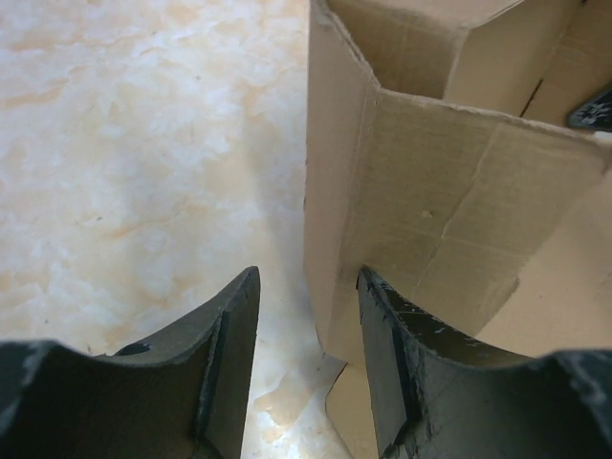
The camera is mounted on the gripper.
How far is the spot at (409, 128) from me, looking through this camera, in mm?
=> It's about 102 mm away.
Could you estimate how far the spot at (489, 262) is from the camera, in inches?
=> 5.1 in from the camera.
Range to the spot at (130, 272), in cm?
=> Depth: 26.4 cm.
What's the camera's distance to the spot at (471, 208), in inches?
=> About 4.6 in from the camera.
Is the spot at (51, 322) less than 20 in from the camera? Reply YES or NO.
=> YES
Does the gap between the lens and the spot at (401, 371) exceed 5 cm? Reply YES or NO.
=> YES
